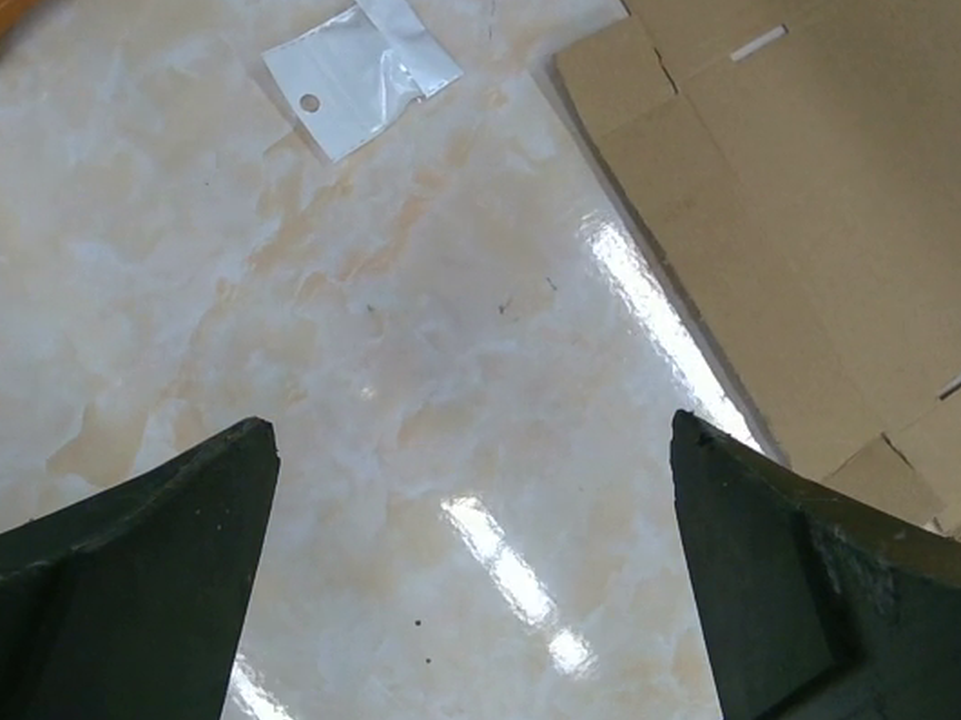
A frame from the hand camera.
Along the gripper's pointing direction, the box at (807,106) lies ahead of the fingertips by 7.9 in.
The TCP must translate sideways to align with the box, by 5.9 in right.
